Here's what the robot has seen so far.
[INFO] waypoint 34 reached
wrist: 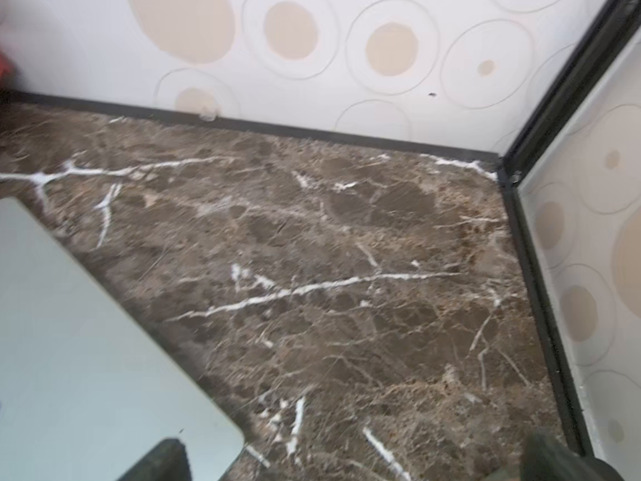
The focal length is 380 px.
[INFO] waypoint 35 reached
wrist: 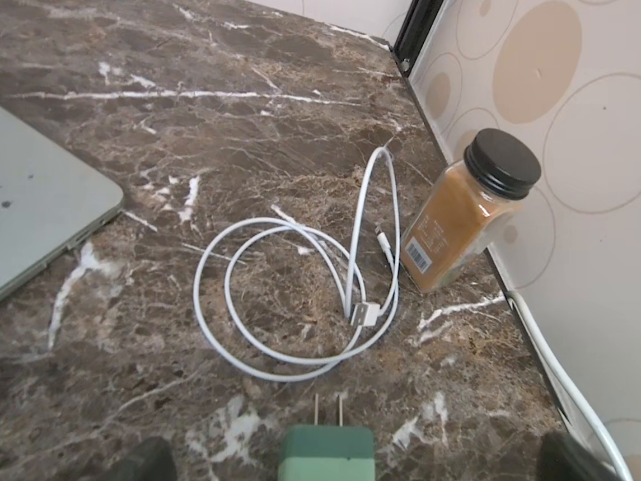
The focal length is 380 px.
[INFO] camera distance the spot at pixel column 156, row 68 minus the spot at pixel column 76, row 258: 114mm
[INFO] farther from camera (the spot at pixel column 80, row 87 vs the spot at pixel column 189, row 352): The spot at pixel column 80, row 87
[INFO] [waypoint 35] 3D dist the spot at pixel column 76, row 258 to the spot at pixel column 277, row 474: 152mm
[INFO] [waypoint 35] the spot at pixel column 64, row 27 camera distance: 332mm
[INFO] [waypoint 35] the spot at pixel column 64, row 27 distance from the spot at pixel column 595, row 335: 495mm
